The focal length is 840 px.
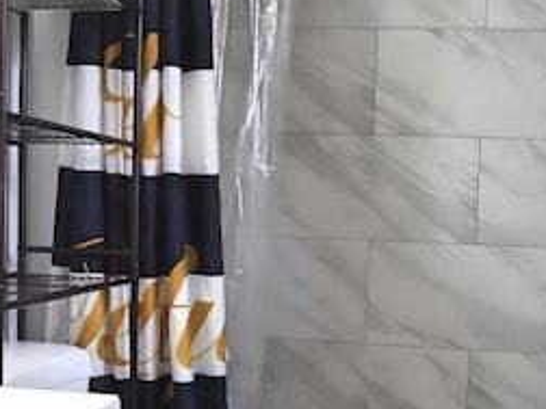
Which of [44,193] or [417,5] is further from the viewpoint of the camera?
[417,5]

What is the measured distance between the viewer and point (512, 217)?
7.98ft

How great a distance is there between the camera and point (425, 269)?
2478 millimetres

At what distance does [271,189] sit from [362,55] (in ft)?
1.75

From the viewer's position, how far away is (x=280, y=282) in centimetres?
255

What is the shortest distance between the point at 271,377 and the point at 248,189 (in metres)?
0.68

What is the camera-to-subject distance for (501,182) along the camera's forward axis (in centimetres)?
244

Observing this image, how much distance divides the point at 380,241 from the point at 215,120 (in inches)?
30.0

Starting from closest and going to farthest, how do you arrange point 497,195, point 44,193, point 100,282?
point 100,282, point 44,193, point 497,195

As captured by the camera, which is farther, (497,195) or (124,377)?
(497,195)

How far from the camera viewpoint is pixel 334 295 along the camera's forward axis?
252cm

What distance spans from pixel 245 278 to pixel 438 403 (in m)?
0.74

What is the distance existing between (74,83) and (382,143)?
37.3 inches

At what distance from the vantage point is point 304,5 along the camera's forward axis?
254 cm

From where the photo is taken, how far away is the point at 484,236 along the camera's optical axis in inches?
96.3

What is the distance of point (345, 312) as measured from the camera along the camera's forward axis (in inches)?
99.0

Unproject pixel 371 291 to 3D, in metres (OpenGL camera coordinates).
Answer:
(0.30, -0.26, -2.50)

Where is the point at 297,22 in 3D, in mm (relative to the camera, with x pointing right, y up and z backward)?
(76, 534, -2548)

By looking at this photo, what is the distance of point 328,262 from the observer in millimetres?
2528

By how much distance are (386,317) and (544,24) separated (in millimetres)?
954

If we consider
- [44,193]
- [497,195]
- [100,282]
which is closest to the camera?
[100,282]

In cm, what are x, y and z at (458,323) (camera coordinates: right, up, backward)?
(55, -36, -246)
